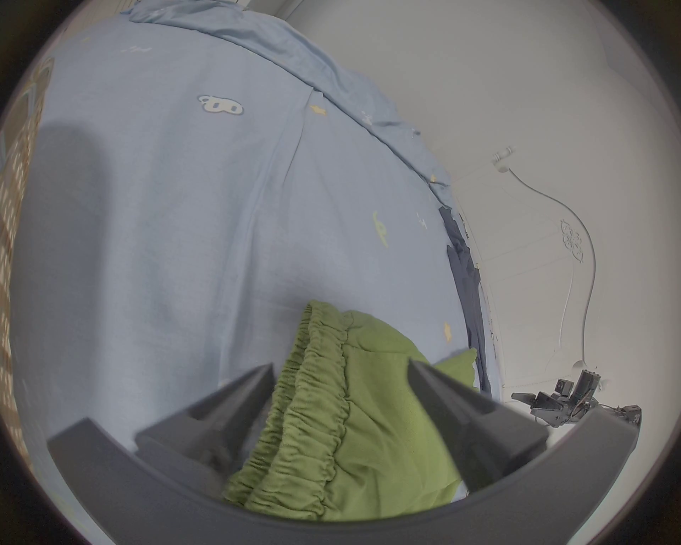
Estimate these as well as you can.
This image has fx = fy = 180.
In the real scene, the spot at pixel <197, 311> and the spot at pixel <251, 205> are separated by 81 mm, point to point.
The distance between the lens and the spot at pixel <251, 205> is 121 mm.
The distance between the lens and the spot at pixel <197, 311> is 80 mm.
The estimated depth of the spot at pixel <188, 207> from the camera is 90 mm.
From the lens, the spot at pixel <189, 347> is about 72 mm away.
